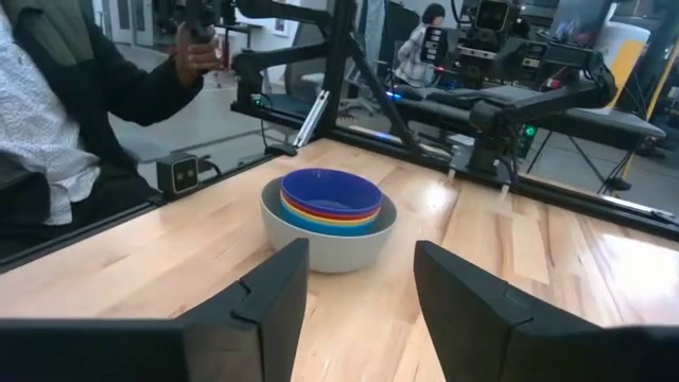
Operator: how much do we shift the wrist sideways to center the fingers on the blue bowl at pixel (329, 191)
Answer in a sentence.
Robot: The lateral move that lines the hand up with the blue bowl at pixel (329, 191) is 2.0 centimeters to the left.
Operator: How far is the pale grey bowl at pixel (341, 255) from where the fingertips are? Answer in a sentence.
Robot: The straight-line distance between the gripper tips and the pale grey bowl at pixel (341, 255) is 24.3 centimeters.
Operator: How far must you still advance to be level with the blue bowl at pixel (329, 191)? Answer in a sentence.
Robot: Projected onto the approach axis, the distance from the fingertips to the blue bowl at pixel (329, 191) comes to 31.4 centimeters.
